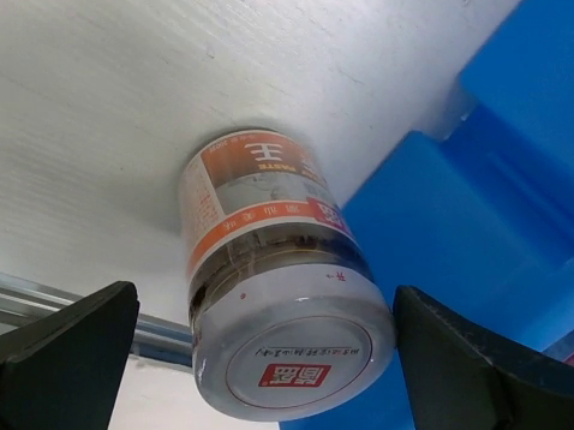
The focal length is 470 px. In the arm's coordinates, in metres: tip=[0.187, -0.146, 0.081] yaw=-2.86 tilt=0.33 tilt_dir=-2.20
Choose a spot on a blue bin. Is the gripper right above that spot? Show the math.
Blue bin: pixel (530, 221)
Spot straight below the gripper: (262, 294)
Gap right in the image ≈ 0.088 m
Gap up in the image ≈ 0.015 m
Image right, in the arm's axes = (cos(yaw), sin(yaw)) = (cos(-2.86), sin(-2.86)) = (-0.961, -0.278)
Image up, in the arm's axes = (-sin(yaw), cos(yaw)) = (0.278, -0.961)
Move = gap right × image right + gap up × image up = 0.088 × (-0.961, -0.278) + 0.015 × (0.278, -0.961) = (-0.080, -0.039) m
Target = tip + move = (0.187, -0.146) + (-0.080, -0.039) = (0.107, -0.185) m
Distance to move = √((-0.080)² + (-0.039)²) = 0.089 m
Lined up (within 0.02 m)? 0.089 ≥ 0.02, so no
